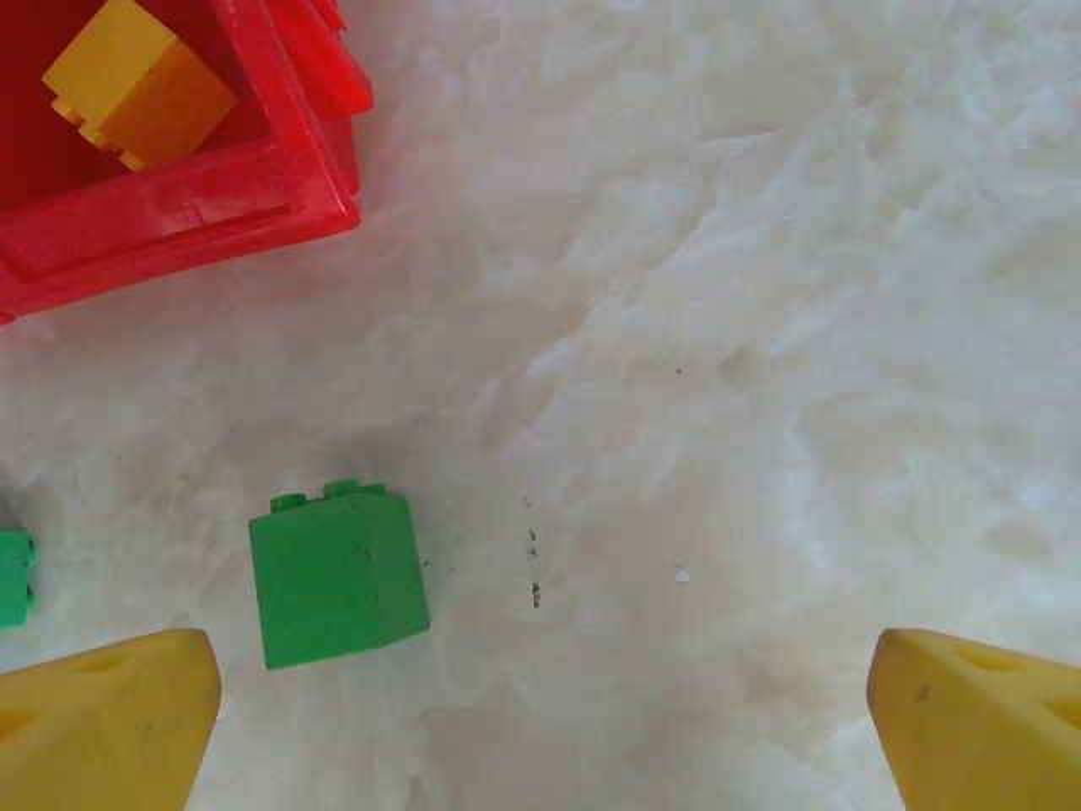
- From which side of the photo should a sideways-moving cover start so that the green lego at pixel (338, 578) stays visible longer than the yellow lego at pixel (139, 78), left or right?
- left
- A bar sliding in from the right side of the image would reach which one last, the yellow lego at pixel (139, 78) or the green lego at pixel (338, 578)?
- the yellow lego
